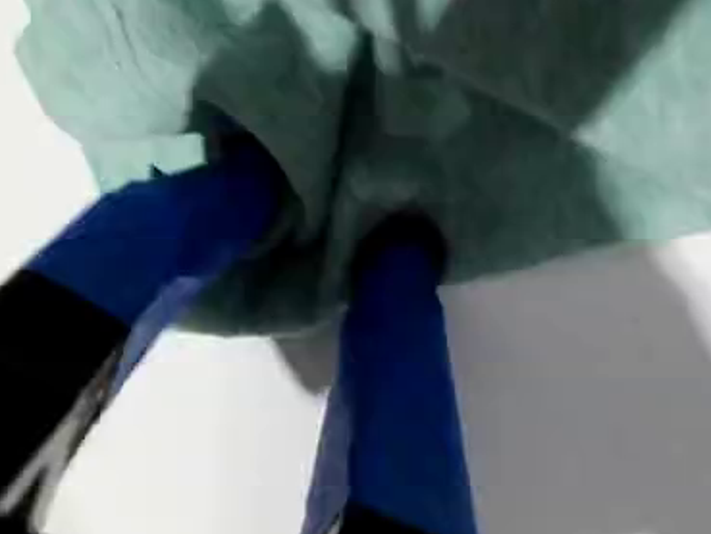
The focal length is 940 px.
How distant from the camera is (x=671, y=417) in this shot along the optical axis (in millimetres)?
136

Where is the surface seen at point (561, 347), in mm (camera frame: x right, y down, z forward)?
(31, 12, 142)

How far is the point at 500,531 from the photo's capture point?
16.0 cm

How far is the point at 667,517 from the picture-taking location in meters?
0.141

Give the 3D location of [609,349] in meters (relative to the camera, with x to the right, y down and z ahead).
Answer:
(0.037, 0.012, 0.138)

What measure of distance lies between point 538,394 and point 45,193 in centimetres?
10.5

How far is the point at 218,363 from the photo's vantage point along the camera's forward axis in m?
0.182

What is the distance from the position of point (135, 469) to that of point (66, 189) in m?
0.062

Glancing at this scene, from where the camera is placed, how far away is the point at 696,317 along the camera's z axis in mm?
131

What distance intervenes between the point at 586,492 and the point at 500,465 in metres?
0.015

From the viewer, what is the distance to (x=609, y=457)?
14.3 centimetres

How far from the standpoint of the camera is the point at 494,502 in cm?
15.9

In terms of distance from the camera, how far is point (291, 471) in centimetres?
18.2

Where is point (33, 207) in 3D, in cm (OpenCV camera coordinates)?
(-6.5, -1.2, 19.1)

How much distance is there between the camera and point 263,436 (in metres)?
0.181
